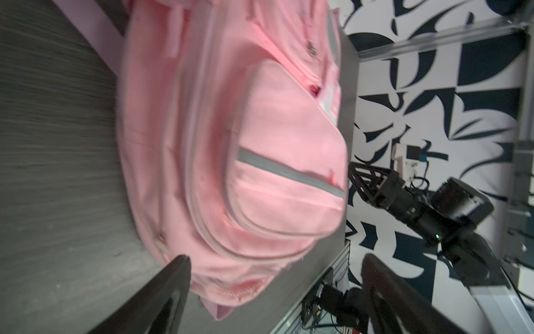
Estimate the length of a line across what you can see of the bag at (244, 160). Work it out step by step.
Real size ≈ 26.6 cm
Endpoints: (120, 160), (347, 160)
Apparent size = 347 - 120 = 227 px
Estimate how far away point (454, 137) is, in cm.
61.4
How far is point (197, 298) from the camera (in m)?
0.250
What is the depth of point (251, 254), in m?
0.172
